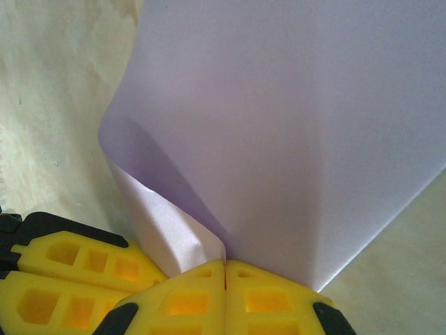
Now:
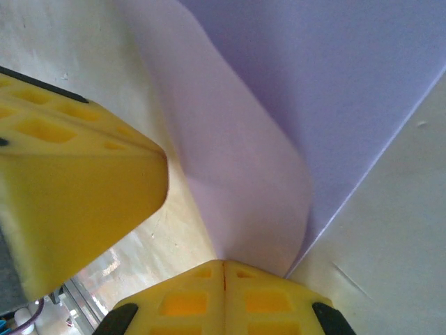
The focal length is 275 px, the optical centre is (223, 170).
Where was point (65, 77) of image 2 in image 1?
[55, 162]
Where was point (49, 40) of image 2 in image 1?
[46, 130]
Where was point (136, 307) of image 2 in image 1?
on the gripper
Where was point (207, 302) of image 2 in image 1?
on the gripper
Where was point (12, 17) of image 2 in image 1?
[12, 92]
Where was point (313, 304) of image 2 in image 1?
on the gripper
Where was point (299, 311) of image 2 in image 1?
on the gripper
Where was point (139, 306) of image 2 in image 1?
on the gripper
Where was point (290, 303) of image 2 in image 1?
on the gripper
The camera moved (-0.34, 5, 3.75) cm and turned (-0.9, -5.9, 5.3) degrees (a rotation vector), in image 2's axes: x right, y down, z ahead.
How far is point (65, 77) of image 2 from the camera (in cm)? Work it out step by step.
In image 1: (55, 162)
Lens distortion: small
Corrected for the turn = (55, 162) rotated by (0.9, 5.9, -5.3) degrees = (91, 172)
Shift in y = 172 - 77 = 95 px
Pixels from centre = 172 - 170 = 2 px
Depth = (focal length * move down - pixels from centre * move ahead) / shift = (275 * 5 - 2 * 3.75) / 95 = (1375 - 7.5) / 95 = 1367.5 / 95 = 14.4 cm
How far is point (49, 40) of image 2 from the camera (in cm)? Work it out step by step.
In image 1: (46, 130)
Lens distortion: small
Corrected for the turn = (46, 130) rotated by (0.9, 5.9, -5.3) degrees = (80, 142)
Shift in y = 142 - 40 = 102 px
Pixels from centre = 142 - 170 = -28 px
Depth = (focal length * move down - pixels from centre * move ahead) / shift = (275 * 5 - (-28) * 3.75) / 102 = (1375 - (-105)) / 102 = 1480 / 102 = 14.5 cm
